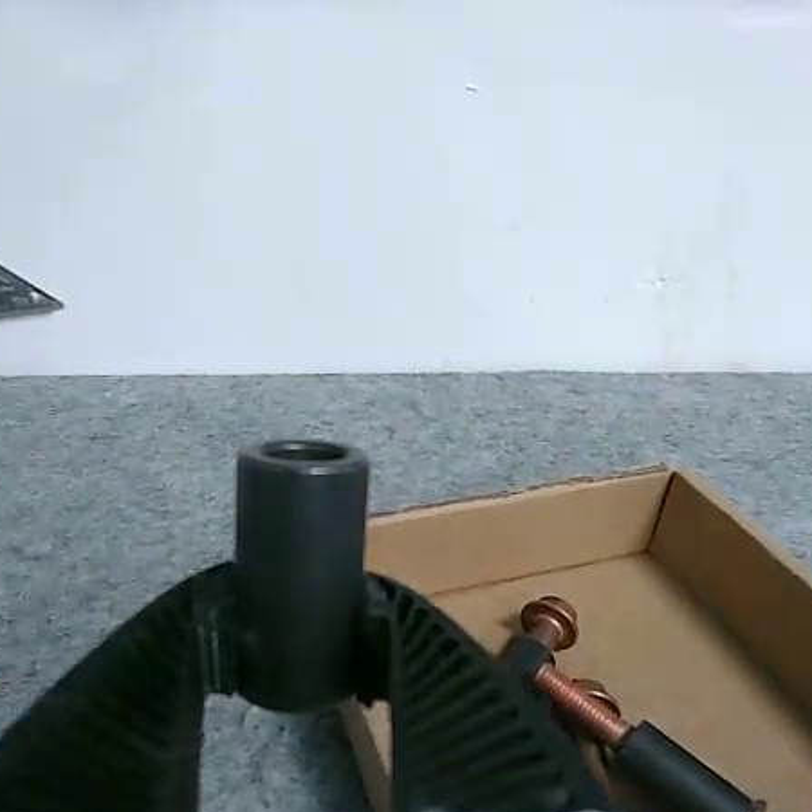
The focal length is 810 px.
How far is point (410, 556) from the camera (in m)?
0.29
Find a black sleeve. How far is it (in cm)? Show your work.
Position in the image: (304, 531)
Edge pixels: (235, 573), (363, 577)
Apparent span = √((363 − 235)² + (577 − 573)²) = 128 px
True span ≈ 1.8 cm
Distance from the camera = focal length × true span ÷ apparent span = 810 × 1.8 ÷ 128 = 11.4 cm
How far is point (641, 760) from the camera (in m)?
0.23
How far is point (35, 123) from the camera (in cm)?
40.1
